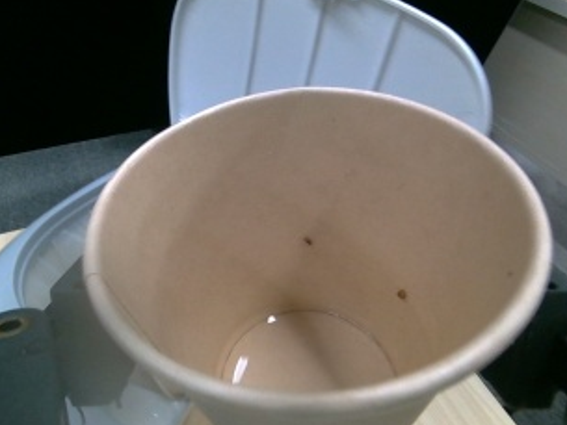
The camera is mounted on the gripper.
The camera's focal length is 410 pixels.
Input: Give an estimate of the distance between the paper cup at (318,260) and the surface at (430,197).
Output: 5.3 cm
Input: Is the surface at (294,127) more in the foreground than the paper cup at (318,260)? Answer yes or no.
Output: yes
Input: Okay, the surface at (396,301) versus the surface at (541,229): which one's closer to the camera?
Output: the surface at (541,229)
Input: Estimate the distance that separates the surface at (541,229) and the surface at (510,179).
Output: 1.2 cm
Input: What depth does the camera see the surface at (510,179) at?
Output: 7.3 cm
